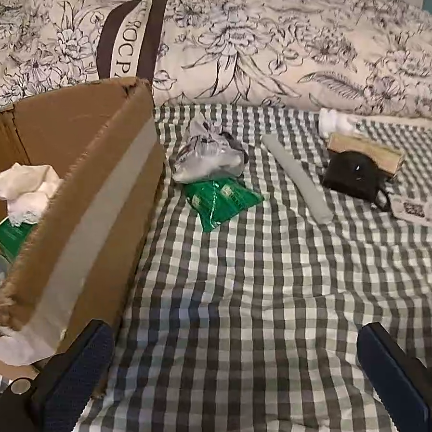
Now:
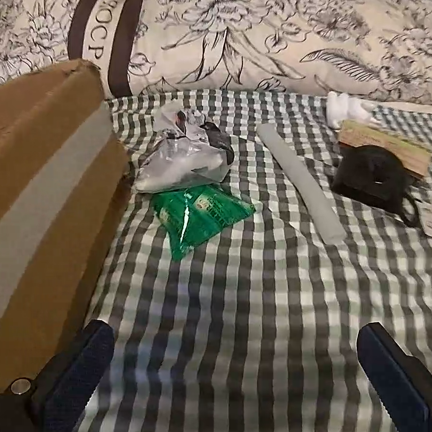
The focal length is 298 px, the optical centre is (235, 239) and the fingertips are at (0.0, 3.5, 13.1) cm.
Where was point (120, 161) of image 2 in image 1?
[161, 160]
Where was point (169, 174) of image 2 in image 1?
[201, 169]
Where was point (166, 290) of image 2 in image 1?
[200, 253]
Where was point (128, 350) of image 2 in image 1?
[174, 294]
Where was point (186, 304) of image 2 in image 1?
[215, 262]
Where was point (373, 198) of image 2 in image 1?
[354, 191]
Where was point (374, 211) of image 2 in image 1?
[354, 200]
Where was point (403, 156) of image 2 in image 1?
[378, 159]
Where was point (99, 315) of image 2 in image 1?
[148, 271]
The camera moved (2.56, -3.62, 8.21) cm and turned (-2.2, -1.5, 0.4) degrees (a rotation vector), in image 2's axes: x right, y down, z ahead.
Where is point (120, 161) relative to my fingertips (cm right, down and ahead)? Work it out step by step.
Same point in image 1: (161, 160)
Lens distortion: too large to triangulate
Depth by eye: about 24.6 cm
Right of the camera: about -10.3 cm
Down from the camera: about -7.0 cm
From the fingertips = (right, down, depth) - fingertips = (-10.3, -7.0, 24.6) - (0.0, 3.5, 13.1) = (-10.3, -10.5, 11.5) cm
Between the fingers? no
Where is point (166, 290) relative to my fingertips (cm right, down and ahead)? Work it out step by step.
Same point in image 1: (200, 253)
Lens distortion: small
Corrected for the turn = (200, 253) rotated by (2.2, 1.5, -0.4) degrees = (208, 242)
Parallax in y = 242 - 290 = -48 px
Pixels from centre = 242 - 239 = 3 px
Depth = (focal length * move down - pixels from centre * move ahead) / parallax = (298 * (-3.62) - 3 * 8.21) / (-48) = (-1078.76 - 24.63) / (-48) = -1103.39 / (-48) = 23.0 cm
Right of the camera: about -5.4 cm
Down from the camera: about 4.1 cm
From the fingertips = (right, down, depth) - fingertips = (-5.4, 4.1, 23.0) - (0.0, 3.5, 13.1) = (-5.4, 0.6, 9.9) cm
Between the fingers? no
